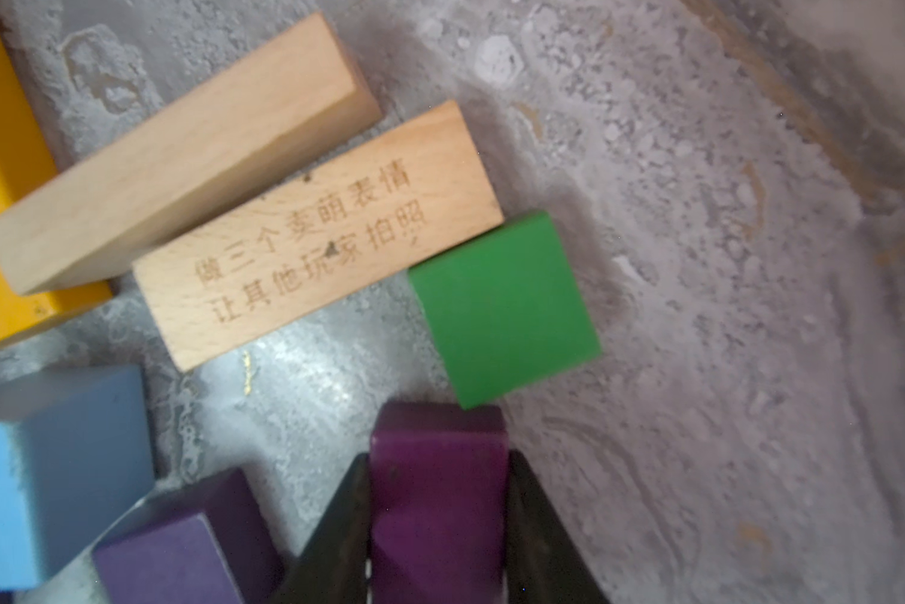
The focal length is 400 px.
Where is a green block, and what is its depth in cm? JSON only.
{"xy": [504, 307], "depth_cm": 8.0}
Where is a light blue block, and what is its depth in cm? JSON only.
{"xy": [14, 473], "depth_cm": 7.3}
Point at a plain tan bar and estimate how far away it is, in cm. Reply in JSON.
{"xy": [180, 154], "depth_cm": 7.2}
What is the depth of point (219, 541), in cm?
8.9
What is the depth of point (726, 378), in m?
0.093
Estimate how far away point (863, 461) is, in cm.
9.3
